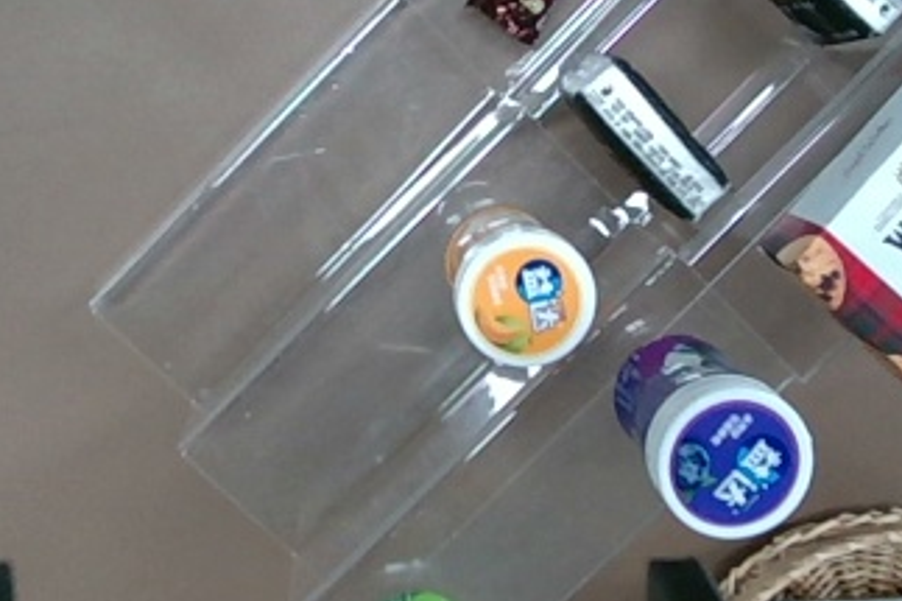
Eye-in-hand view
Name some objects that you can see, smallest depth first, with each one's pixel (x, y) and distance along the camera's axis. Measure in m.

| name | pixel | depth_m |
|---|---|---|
| white bottle purple label | [733, 462] | 0.372 |
| chocolate candy bar | [624, 110] | 0.442 |

